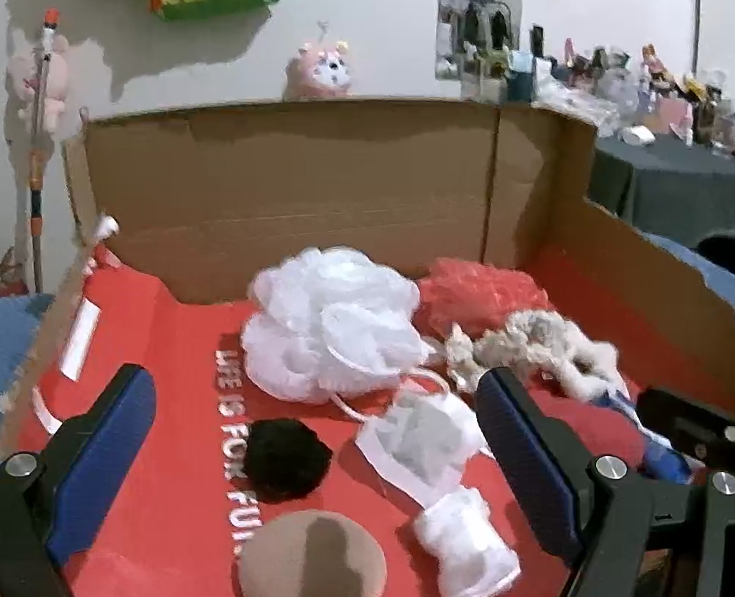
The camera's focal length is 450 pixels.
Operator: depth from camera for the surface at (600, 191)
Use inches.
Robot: approximately 31.1 inches
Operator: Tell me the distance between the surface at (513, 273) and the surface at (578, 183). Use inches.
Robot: approximately 4.6 inches
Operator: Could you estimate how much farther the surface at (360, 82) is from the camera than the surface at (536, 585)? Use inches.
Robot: approximately 38.7 inches
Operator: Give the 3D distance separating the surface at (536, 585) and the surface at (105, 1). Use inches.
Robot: approximately 50.4 inches
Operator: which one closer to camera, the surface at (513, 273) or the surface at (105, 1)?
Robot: the surface at (513, 273)
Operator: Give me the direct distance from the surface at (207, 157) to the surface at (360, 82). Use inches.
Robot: approximately 39.7 inches
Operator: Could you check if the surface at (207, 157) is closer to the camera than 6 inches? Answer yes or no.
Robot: no
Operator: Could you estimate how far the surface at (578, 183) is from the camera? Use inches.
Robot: approximately 12.9 inches
